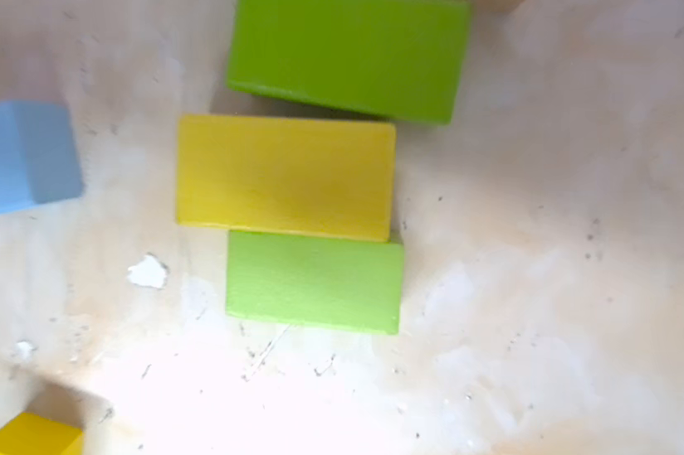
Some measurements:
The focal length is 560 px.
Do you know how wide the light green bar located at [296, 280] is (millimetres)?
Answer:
24 mm
